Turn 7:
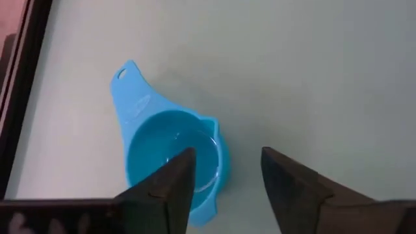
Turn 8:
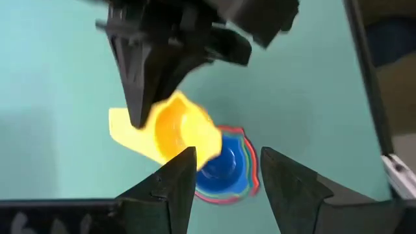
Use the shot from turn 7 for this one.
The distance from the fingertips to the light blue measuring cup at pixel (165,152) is 72 millimeters.
